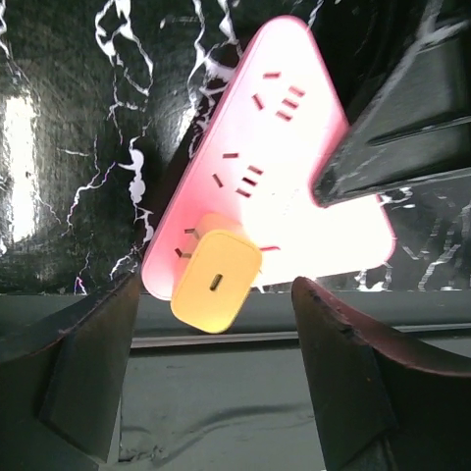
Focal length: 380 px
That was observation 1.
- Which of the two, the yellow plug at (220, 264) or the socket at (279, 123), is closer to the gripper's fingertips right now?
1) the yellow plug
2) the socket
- 1
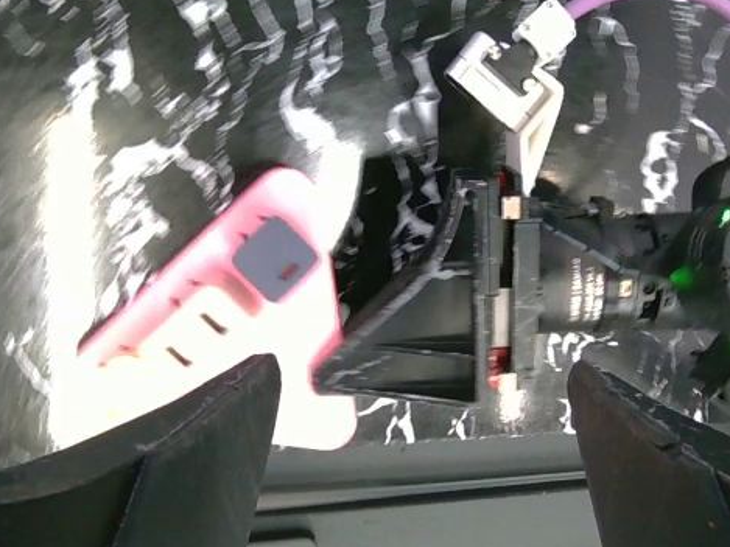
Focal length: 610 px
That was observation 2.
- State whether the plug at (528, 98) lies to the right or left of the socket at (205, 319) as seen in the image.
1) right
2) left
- 1
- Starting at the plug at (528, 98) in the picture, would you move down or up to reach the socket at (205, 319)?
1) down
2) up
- 1
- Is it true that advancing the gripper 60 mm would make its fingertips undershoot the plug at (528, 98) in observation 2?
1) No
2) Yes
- 2
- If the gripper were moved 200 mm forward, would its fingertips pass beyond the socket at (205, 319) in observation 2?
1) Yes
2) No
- 1
